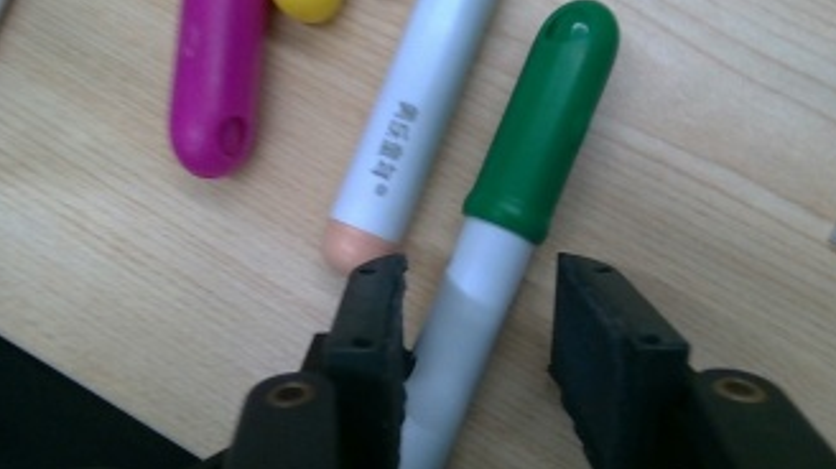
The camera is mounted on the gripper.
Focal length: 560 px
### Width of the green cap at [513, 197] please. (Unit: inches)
0.6 inches

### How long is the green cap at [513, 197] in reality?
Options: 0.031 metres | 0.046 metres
0.046 metres

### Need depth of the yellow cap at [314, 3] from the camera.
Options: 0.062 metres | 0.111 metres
0.111 metres

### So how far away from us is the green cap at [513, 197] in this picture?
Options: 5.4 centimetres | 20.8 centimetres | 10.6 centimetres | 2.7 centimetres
10.6 centimetres

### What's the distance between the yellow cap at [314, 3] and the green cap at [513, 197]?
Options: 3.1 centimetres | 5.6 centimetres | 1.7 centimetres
5.6 centimetres

